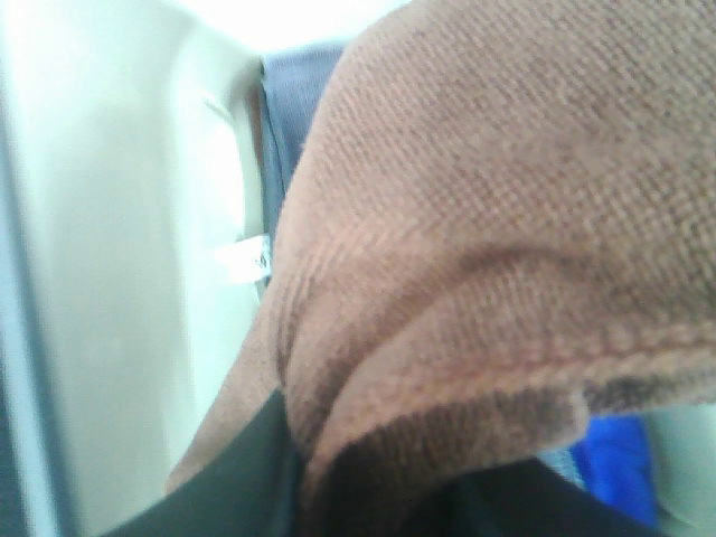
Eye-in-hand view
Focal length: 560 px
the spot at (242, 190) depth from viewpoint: 38.4 cm
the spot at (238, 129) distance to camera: 38.6 cm
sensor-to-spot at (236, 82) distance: 38.4 cm
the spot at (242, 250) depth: 37.4 cm
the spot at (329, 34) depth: 37.9 cm
